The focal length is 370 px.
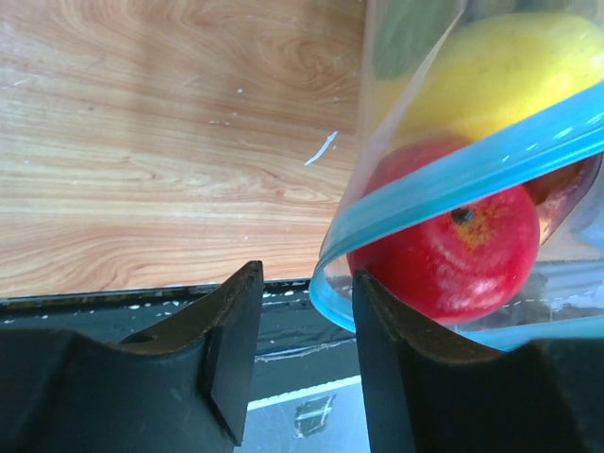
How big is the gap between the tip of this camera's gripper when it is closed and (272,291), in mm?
163

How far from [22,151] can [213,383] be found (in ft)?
0.606

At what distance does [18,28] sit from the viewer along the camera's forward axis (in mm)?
171

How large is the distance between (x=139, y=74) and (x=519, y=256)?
8.13 inches

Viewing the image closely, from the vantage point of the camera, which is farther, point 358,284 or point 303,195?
point 303,195

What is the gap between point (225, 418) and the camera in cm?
9.3

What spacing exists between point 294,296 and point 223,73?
0.187 m

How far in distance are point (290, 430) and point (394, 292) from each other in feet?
1.044

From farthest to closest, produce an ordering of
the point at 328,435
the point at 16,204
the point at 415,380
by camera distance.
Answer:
the point at 328,435, the point at 16,204, the point at 415,380

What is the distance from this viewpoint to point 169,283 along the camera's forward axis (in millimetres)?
260

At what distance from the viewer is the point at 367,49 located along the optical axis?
245mm

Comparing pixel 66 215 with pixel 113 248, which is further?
pixel 113 248

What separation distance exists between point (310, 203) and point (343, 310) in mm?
137

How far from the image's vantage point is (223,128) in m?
0.233

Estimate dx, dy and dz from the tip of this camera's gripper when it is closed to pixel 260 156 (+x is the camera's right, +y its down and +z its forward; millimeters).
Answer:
(-32, -69, 102)

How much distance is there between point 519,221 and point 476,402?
11.3 cm

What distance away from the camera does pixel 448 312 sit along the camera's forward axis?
13.8 centimetres

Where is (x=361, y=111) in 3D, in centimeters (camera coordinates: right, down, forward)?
(3.9, -8.4, 26.3)

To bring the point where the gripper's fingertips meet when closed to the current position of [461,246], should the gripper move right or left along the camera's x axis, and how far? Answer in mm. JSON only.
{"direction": "right", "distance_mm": 58}

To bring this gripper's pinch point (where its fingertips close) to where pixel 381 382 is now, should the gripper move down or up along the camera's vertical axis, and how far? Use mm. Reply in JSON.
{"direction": "down", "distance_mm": 20}

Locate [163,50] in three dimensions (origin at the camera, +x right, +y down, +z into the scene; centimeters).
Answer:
(-7.9, -9.9, 20.1)

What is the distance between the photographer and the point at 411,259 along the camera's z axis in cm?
13.5

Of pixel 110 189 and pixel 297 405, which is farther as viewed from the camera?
pixel 297 405

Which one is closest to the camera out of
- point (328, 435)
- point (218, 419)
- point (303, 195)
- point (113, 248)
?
point (218, 419)

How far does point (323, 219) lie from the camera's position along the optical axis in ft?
0.979

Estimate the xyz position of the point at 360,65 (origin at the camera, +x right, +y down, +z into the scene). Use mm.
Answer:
(37, -115, 258)

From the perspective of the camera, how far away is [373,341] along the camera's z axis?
104 mm
